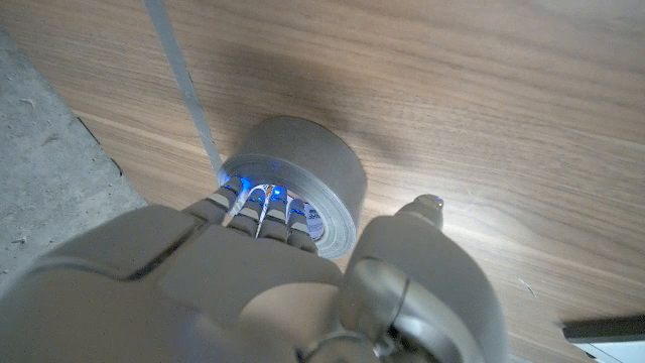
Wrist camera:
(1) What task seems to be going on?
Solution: A robot hand is reaching to grasp a roll of tape on a wooden surface.
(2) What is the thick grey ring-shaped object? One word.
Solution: Tape
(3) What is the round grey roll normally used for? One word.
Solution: Sticking
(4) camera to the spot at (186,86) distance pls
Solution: 22.1 cm
